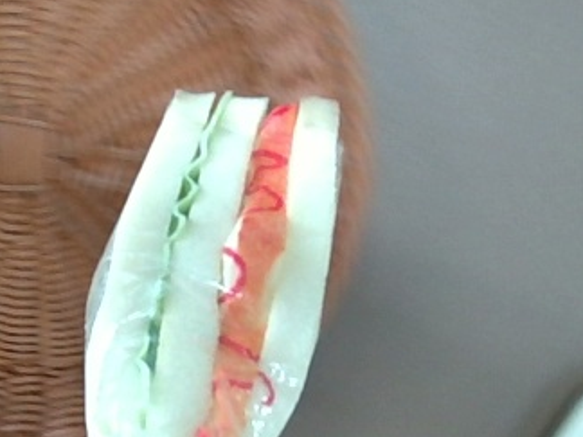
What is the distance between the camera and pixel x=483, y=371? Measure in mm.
356
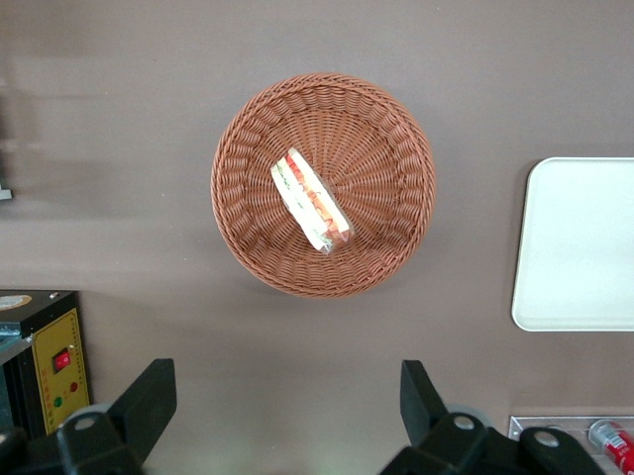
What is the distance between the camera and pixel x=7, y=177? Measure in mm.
550
